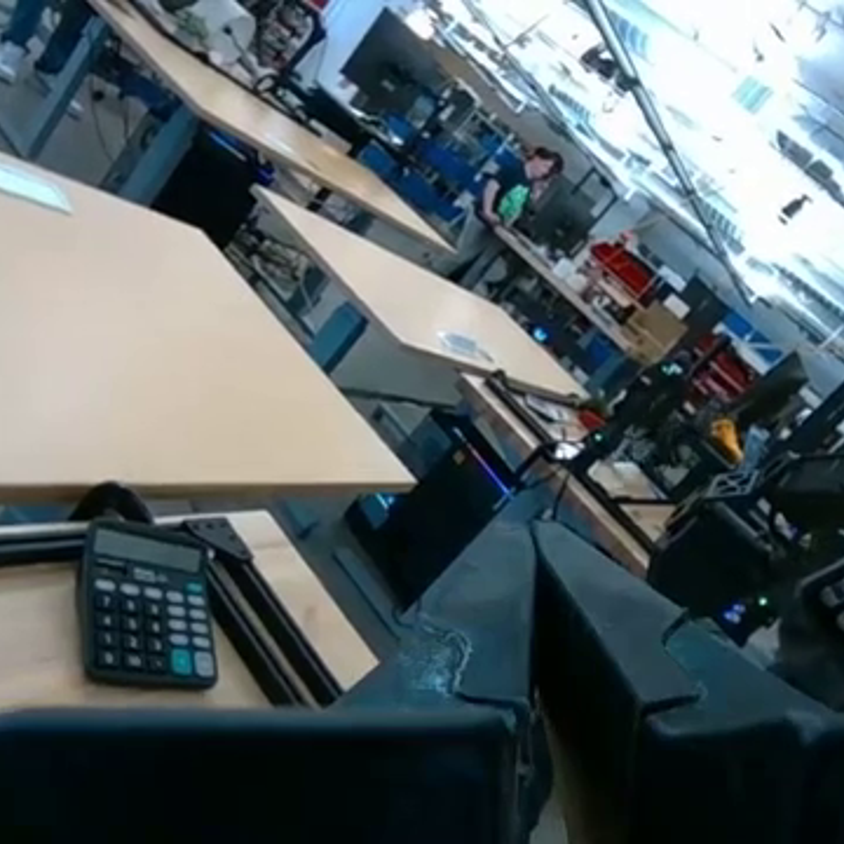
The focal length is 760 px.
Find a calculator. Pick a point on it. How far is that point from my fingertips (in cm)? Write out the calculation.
Where the fingertips would meet: at (539, 561), depth ≈ 11.0 cm
Calculator: at (144, 589), depth ≈ 67.5 cm
Ahead = object depth - fingertip depth = 67.5 - 11.0 = 56.5 cm
Right of the fingertips ≈ -30.0 cm
Down from the fingertips ≈ 12.5 cm
Straight-line distance = √(ahead² + right² + down²) = √(56.5² + (-30.0)² + 12.5²) = 65.2 cm
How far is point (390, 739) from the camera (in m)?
0.034
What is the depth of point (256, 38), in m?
3.351
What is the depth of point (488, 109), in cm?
522.1
